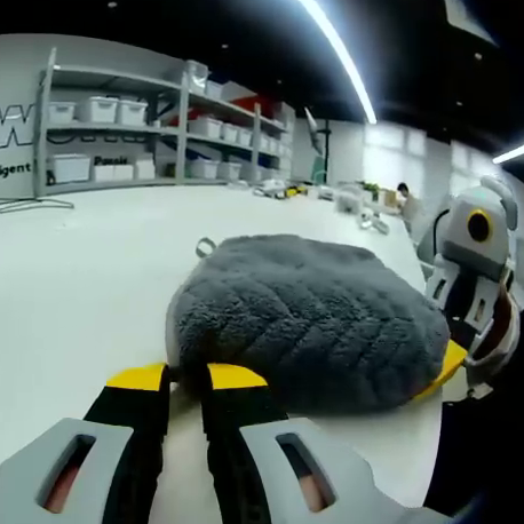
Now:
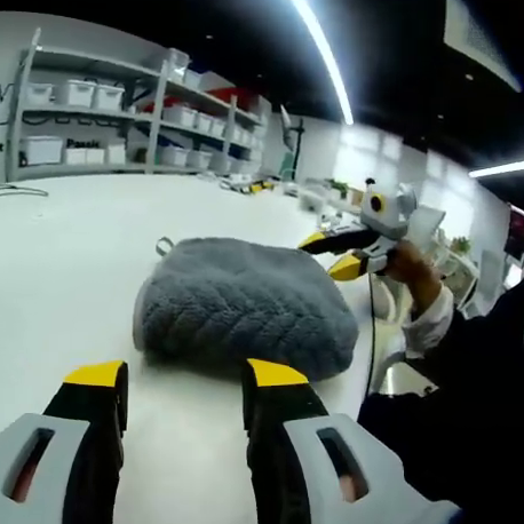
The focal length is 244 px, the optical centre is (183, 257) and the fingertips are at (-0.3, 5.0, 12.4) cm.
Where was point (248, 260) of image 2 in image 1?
[309, 255]
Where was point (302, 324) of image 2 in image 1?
[388, 332]
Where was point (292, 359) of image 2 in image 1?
[375, 380]
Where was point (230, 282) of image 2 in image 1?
[291, 279]
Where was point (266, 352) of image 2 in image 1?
[343, 374]
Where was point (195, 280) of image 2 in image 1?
[243, 280]
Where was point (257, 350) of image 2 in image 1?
[332, 371]
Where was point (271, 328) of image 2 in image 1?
[351, 341]
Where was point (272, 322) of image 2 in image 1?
[352, 331]
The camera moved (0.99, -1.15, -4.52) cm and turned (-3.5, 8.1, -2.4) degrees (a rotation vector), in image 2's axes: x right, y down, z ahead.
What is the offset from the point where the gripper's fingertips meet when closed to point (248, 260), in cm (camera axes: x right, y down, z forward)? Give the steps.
In image 1: (309, 255)
Lens distortion: too large to triangulate
Depth: about 23.1 cm
Right of the camera = (x - centre x) * depth / focal length = (248 - 183) * 23.1 / 244 = 6.2 cm
Down from the camera = (y - centre y) * depth / focal length = (260 - 257) * 23.1 / 244 = 0.3 cm
From the fingertips = (right, down, depth) - fingertips = (6.2, 0.3, 23.1) - (-0.3, 5.0, 12.4) = (6.5, -4.7, 10.7) cm
Would the fingertips close on that exact spot? no
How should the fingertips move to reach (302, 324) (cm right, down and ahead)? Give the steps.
In image 1: (388, 332)
Lens distortion: too large to triangulate
Depth: about 15.0 cm
Right of the camera: about 8.2 cm
Down from the camera: about 4.7 cm
From the fingertips = (right, down, depth) - fingertips = (8.2, 4.7, 15.0) - (-0.3, 5.0, 12.4) = (8.5, -0.3, 2.6) cm
Would the fingertips close on that exact spot? no
